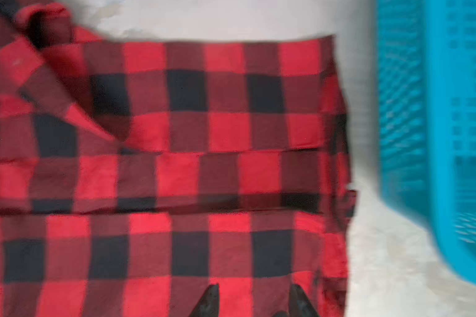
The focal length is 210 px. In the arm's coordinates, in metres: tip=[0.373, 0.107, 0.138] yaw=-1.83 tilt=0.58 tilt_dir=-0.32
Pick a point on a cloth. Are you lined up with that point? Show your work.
Cloth: pixel (155, 172)
Spot straight below the gripper: (247, 254)
Error right in the picture ≈ -0.087 m
Error up in the picture ≈ 0.070 m
Picture right, in the arm's axes = (cos(yaw), sin(yaw)) = (cos(-1.83), sin(-1.83)) = (-0.256, -0.967)
Picture up, in the arm's axes = (-sin(yaw), cos(yaw)) = (0.967, -0.256)
Move = error right × picture right + error up × picture up = -0.087 × (-0.256, -0.967) + 0.070 × (0.967, -0.256) = (0.090, 0.066) m
New position = tip + move = (0.373, 0.107) + (0.090, 0.066) = (0.463, 0.173) m
Length of the move = √(0.090² + 0.066²) = 0.112 m
Lined up (within 0.02 m)? 0.112 ≥ 0.02, so no
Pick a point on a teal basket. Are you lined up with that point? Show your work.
Teal basket: pixel (466, 64)
Spot straight below the gripper: (247, 254)
Error right in the picture ≈ 0.242 m
Error up in the picture ≈ 0.184 m
Picture right, in the arm's axes = (cos(yaw), sin(yaw)) = (cos(-1.83), sin(-1.83)) = (-0.256, -0.967)
Picture up, in the arm's axes = (-sin(yaw), cos(yaw)) = (0.967, -0.256)
Move = error right × picture right + error up × picture up = 0.242 × (-0.256, -0.967) + 0.184 × (0.967, -0.256) = (0.116, -0.281) m
New position = tip + move = (0.373, 0.107) + (0.116, -0.281) = (0.489, -0.174) m
Length of the move = √(0.116² + (-0.281)²) = 0.304 m
Lined up (within 0.02 m)? 0.304 ≥ 0.02, so no
